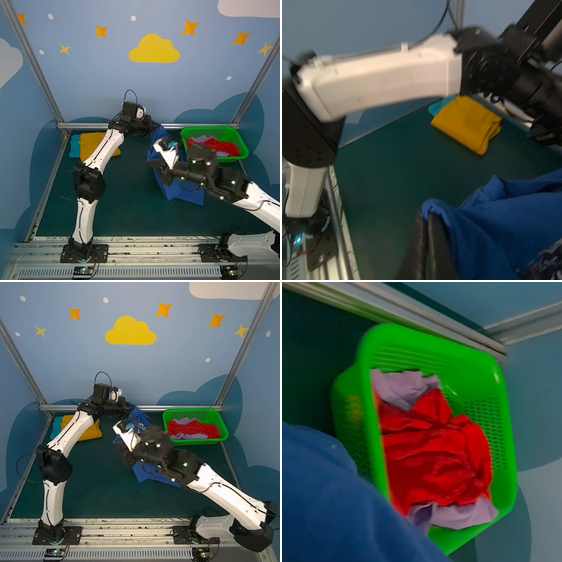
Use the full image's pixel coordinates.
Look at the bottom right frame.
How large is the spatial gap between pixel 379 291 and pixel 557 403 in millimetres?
387

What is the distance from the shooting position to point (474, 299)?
1.773ft

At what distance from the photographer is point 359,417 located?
36.1 cm

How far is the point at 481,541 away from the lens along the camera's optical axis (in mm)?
714

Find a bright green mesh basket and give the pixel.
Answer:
(500,412)

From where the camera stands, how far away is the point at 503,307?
1.896 feet

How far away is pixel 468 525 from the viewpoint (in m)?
0.46

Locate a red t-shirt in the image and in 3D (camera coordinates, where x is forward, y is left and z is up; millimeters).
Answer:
(437, 455), at (450, -22, -41)

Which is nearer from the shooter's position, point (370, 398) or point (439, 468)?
point (370, 398)

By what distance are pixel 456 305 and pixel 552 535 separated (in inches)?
16.84

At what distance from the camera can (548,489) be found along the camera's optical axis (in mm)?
627

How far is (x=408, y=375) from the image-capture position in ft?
1.52

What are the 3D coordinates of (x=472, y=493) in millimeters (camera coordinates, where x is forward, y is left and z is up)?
(471, -72, -93)

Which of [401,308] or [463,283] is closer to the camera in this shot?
[401,308]

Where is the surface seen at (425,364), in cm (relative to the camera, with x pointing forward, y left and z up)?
(48.5, -0.7, 7.5)

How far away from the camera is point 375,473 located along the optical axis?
1.140 ft

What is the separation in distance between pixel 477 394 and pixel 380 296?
0.26 metres

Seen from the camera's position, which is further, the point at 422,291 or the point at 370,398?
the point at 422,291

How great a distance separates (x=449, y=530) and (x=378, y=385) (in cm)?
19.8
